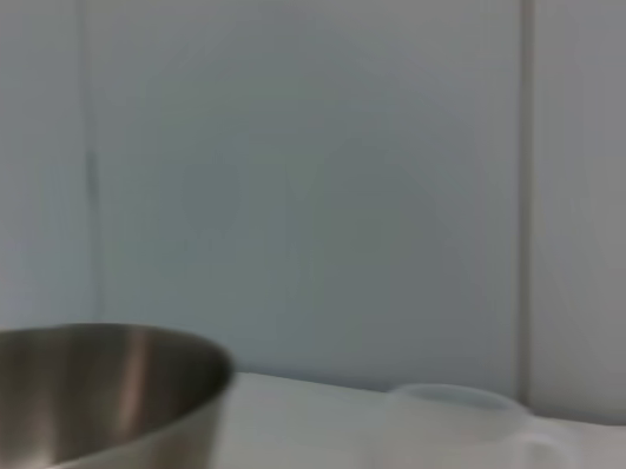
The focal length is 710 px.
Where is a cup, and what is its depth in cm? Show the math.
Location: (462, 437)
Opposite edges: (375, 443), (568, 443)
Size in the image = 568 - 375 = 193 px
Physical size ≈ 12.1 cm
Distance from the camera = focal length * physical size / size in the image = 710 * 12.1 / 193 = 44.5 cm
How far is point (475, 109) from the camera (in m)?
0.496
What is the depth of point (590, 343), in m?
0.483
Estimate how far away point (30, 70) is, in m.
0.731
